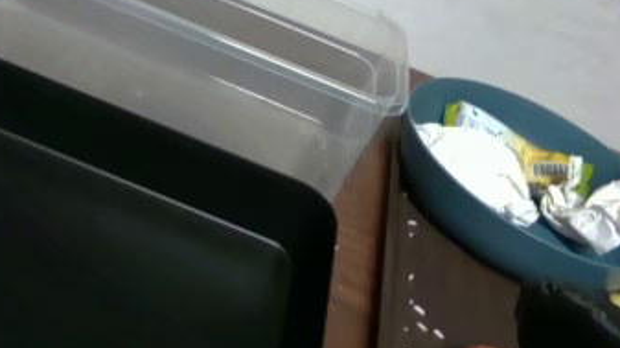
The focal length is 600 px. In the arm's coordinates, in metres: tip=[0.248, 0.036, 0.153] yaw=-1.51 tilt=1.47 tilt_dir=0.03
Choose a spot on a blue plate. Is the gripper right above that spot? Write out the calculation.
Blue plate: pixel (530, 253)
Spot straight below the gripper: below the image
Error right in the image ~ 0.233 m
Error up in the image ~ 0.199 m
Image right, in the arm's axes = (cos(yaw), sin(yaw)) = (cos(-1.51), sin(-1.51)) = (0.061, -0.998)
Image up, in the arm's axes = (-sin(yaw), cos(yaw)) = (0.998, 0.061)
Move = error right * image right + error up * image up = 0.233 * (0.061, -0.998) + 0.199 * (0.998, 0.061) = (0.213, -0.220) m
New position = tip + move = (0.248, 0.036) + (0.213, -0.220) = (0.461, -0.184) m
Length of the move = sqrt(0.213**2 + (-0.220)**2) = 0.306 m
Lined up (within 0.02 m)? 0.306 >= 0.02, so no
